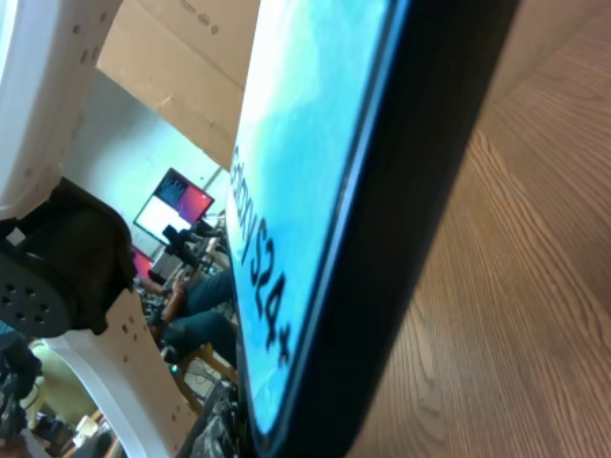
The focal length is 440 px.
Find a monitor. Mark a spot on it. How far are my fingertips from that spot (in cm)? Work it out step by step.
Where the fingertips would meet: pixel (267, 403), depth ≈ 9.5 cm
Monitor: pixel (178, 205), depth ≈ 282.7 cm
Ahead = object depth − fingertip depth = 282.7 − 9.5 = 273.2 cm
Right of the fingertips ≈ -57.9 cm
Down from the fingertips ≈ -26.8 cm
Total distance = √(ahead² + right² + down²) = √(273.2² + (-57.9)² + (-26.8)²) = 280.6 cm
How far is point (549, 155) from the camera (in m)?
0.523
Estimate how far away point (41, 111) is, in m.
0.230
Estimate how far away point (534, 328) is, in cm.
38.1
